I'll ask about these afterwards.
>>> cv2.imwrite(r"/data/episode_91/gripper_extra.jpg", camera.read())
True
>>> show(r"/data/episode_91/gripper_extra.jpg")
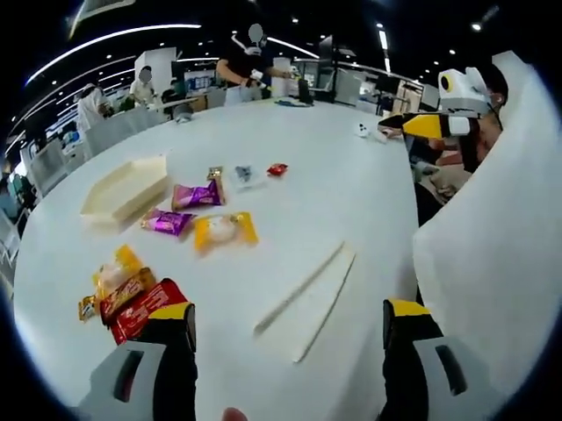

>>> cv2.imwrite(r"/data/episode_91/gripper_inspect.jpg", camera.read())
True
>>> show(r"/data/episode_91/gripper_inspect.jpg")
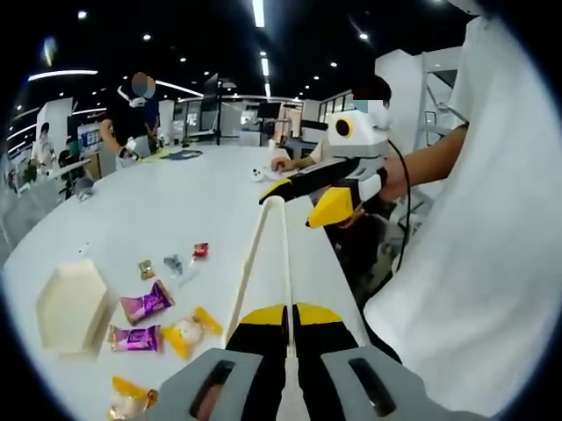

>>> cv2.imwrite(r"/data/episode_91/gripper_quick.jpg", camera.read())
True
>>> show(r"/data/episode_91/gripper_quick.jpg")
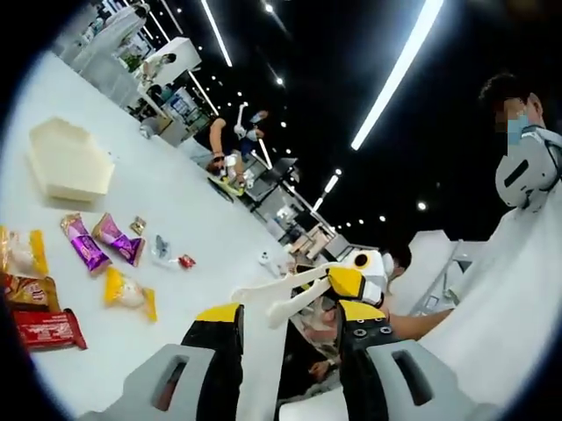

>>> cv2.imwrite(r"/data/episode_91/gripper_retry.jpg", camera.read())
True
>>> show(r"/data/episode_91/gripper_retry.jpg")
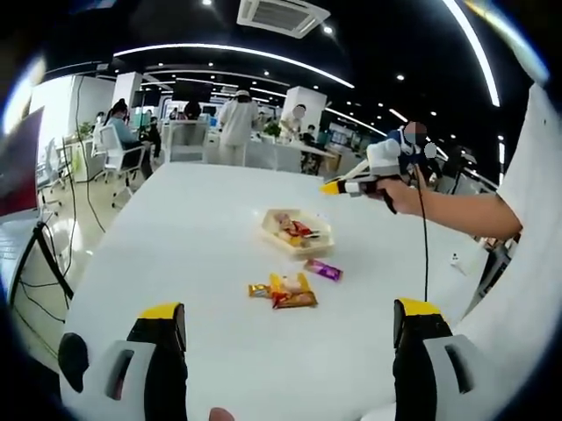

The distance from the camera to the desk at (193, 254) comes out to 36.2 cm.
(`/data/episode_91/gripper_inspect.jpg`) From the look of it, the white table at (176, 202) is 49.9 cm from the camera.
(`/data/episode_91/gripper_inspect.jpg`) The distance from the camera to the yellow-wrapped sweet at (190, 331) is 16.9 cm.
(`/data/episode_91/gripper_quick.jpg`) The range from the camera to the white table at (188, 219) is 48.2 cm.
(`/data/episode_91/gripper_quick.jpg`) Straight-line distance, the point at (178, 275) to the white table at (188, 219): 25.3 cm.
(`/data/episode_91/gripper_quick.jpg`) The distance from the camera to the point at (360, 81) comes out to 188.1 cm.
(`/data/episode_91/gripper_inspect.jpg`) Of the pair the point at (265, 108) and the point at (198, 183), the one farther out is the point at (265, 108).
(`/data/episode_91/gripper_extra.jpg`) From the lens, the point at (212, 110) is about 94.3 cm away.
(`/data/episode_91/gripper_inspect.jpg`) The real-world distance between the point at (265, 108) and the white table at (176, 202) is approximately 370.8 cm.
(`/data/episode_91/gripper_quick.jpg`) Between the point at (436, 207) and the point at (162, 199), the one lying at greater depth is the point at (436, 207).
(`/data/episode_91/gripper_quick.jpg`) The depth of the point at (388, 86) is 128.7 cm.
